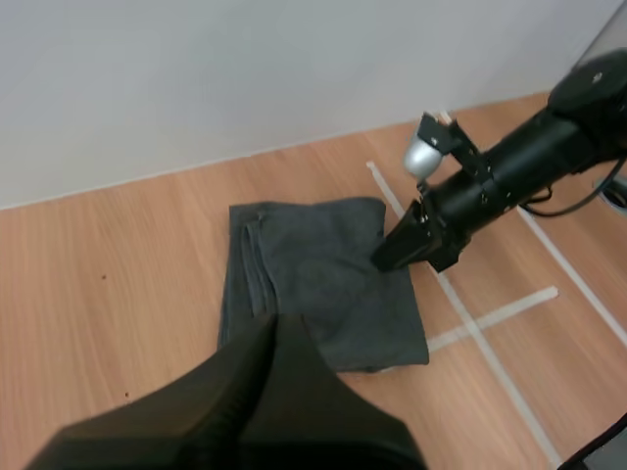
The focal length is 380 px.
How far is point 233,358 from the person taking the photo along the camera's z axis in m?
0.087

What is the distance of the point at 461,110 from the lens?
1.968 ft

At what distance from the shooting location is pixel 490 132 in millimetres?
583

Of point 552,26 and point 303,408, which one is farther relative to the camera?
point 552,26

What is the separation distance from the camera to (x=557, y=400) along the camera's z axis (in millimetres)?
381

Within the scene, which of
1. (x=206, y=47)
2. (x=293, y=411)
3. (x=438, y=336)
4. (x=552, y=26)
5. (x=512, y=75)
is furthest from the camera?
(x=512, y=75)

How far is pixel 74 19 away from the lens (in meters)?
0.286

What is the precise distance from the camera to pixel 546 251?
479 mm

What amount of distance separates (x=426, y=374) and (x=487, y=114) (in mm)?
432

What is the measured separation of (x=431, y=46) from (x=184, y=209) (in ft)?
1.163

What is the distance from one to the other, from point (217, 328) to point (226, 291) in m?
0.038

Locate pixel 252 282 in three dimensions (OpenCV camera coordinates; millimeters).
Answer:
(-70, 52, 396)

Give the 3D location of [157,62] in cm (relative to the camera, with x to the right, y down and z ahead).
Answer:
(-14.7, -15.4, 34.0)

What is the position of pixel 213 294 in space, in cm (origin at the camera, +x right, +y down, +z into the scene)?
(-10.9, 6.3, 38.7)

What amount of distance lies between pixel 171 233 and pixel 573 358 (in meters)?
0.457

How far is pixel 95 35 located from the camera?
301 mm

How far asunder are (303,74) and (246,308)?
26.0 centimetres

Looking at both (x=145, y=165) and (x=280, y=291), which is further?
(x=145, y=165)

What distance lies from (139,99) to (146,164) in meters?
0.093

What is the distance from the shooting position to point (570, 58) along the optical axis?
0.608 m

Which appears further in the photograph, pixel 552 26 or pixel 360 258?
pixel 552 26

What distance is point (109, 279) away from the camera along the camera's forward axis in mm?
379

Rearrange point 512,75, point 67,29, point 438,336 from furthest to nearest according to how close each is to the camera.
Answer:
point 512,75
point 438,336
point 67,29
